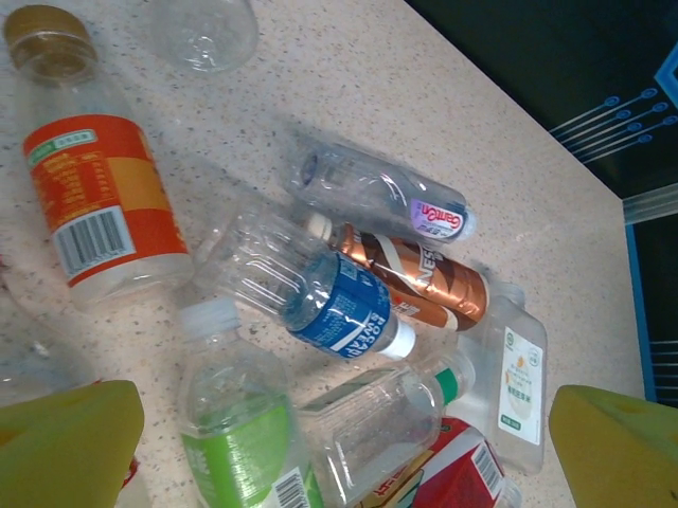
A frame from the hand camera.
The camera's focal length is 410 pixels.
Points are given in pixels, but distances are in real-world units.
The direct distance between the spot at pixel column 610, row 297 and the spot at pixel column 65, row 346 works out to 69.9 centimetres.
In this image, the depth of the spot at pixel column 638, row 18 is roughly 47.4 centimetres.
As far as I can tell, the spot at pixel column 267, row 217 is 23.8 centimetres from the camera.
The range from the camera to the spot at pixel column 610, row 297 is 62.9 centimetres.
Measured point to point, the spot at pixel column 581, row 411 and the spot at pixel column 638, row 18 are 57.8 centimetres apart.
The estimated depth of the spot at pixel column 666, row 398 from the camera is 65.2 centimetres.
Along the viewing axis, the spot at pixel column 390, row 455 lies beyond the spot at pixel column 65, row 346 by 4.4 centimetres.
